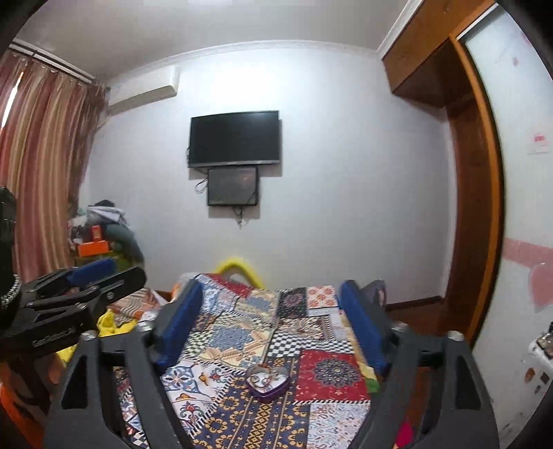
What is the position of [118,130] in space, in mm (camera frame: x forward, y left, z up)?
(1621, 1565, 1008)

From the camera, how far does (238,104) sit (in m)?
1.55

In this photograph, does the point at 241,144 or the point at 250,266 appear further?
the point at 250,266

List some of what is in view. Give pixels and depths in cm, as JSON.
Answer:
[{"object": "heart-shaped jewelry tin", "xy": [267, 380], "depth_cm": 37.8}]

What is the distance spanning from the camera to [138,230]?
5.621 ft

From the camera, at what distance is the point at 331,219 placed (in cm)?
162.0

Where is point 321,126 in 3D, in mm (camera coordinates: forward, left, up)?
(1542, -413, 813)

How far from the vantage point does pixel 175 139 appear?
1.61 meters

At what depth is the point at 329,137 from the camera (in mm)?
1549

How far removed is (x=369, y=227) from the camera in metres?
1.61

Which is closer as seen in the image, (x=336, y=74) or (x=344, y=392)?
(x=344, y=392)

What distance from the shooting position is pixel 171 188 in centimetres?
166.1

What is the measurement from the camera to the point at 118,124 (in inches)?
63.56

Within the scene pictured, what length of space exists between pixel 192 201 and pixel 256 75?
1.24 m

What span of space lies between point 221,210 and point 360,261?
120.5 centimetres

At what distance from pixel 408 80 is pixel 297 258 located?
178.9cm

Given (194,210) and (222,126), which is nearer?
(222,126)

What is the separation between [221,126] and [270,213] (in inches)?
31.55
